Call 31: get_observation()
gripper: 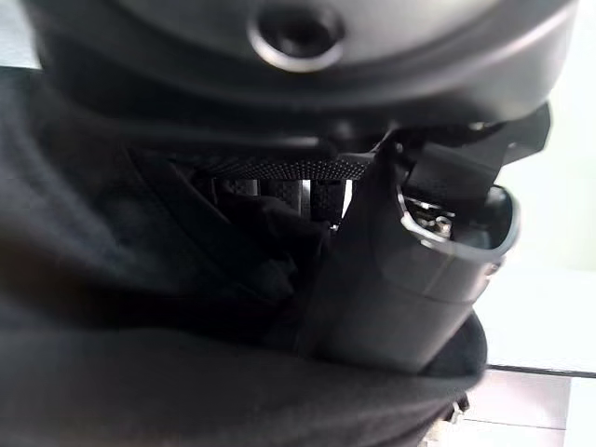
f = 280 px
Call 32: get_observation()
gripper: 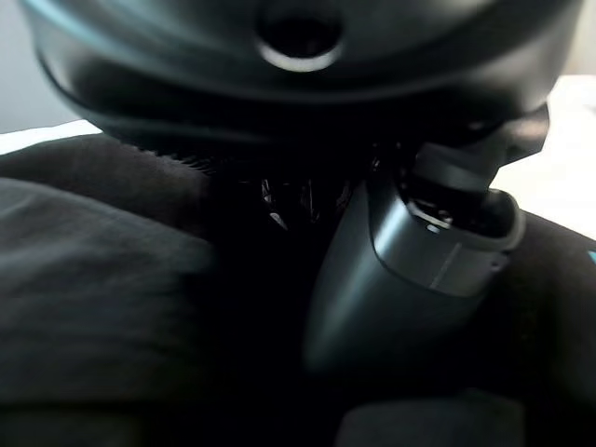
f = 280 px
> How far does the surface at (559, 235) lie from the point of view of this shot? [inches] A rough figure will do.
Around 4 in.
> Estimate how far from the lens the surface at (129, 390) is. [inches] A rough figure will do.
Depth: 3 in.
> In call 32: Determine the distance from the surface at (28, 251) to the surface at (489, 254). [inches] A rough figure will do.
It comes to 6 in.
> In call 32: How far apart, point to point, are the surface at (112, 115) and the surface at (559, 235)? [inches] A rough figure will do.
I get 6 in.
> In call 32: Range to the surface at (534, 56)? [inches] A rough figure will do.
2 in, roughly.
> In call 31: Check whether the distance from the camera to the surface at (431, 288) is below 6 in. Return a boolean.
true
